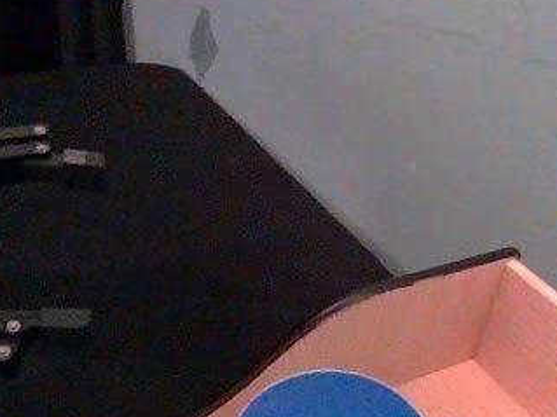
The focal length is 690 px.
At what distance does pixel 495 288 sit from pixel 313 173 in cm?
31.1

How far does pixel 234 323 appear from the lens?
0.431 m

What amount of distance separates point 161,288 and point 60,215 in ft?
0.375

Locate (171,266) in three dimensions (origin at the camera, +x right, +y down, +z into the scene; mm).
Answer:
(-73, 40, 474)

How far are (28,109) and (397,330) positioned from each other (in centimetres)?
51.2

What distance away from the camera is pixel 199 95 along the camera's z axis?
2.372 ft

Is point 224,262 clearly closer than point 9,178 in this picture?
No

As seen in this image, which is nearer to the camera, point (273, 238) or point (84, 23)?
point (273, 238)

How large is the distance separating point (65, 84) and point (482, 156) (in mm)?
473

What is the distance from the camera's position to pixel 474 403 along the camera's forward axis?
0.272 metres

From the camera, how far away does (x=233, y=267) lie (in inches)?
18.84

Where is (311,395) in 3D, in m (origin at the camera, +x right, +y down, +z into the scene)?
(0.008, 0.043, 0.153)

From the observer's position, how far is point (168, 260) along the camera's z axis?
0.480m

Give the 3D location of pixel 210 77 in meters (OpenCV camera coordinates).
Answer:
(-0.069, -0.133, 0.720)

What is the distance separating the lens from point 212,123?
67.0cm

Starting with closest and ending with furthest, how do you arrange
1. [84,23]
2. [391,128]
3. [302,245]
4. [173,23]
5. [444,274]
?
[444,274]
[391,128]
[302,245]
[173,23]
[84,23]

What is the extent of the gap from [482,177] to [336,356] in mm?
194

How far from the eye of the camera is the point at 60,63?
2.925ft

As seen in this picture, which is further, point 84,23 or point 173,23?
point 84,23

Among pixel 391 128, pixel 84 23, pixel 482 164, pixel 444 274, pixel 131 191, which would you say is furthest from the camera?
pixel 84 23

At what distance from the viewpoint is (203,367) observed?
0.395 m

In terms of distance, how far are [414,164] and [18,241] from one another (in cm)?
27.6

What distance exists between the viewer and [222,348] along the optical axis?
411 mm
